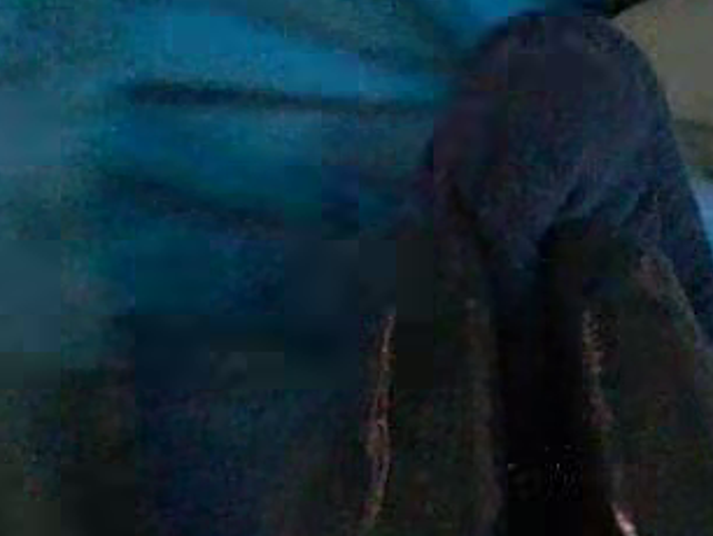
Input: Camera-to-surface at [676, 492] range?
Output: Around 2.4 inches.
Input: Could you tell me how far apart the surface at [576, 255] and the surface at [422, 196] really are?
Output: Around 0.6 inches.
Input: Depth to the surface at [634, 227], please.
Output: Around 3.7 inches.
